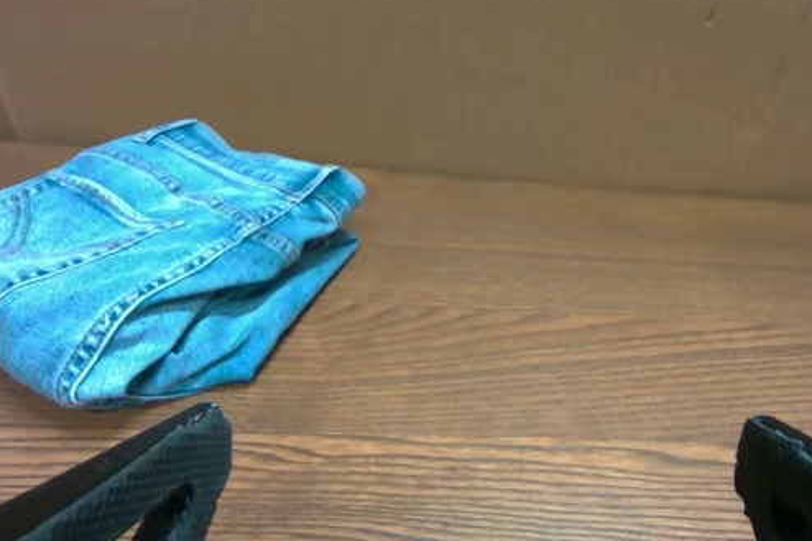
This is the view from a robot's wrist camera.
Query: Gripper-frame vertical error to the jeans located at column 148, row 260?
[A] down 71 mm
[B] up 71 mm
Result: [A]
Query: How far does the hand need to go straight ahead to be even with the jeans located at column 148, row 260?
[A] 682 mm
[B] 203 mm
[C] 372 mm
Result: [B]
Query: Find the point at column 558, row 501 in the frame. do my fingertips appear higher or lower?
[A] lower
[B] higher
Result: [B]
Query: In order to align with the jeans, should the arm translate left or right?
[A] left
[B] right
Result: [A]
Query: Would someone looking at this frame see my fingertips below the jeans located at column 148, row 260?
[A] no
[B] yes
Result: [B]
